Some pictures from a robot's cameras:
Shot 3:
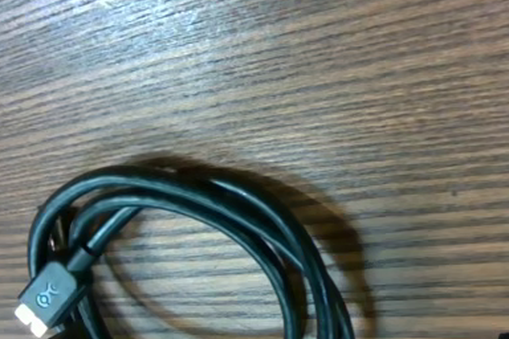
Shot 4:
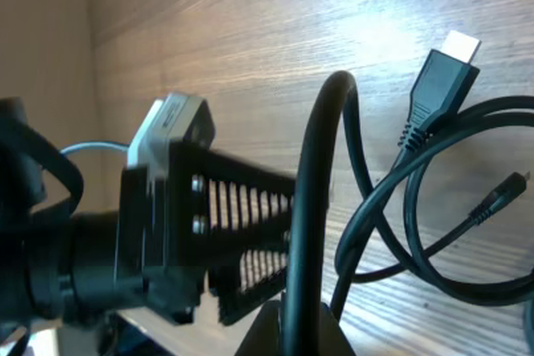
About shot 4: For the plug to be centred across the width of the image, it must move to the left.
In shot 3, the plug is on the left.
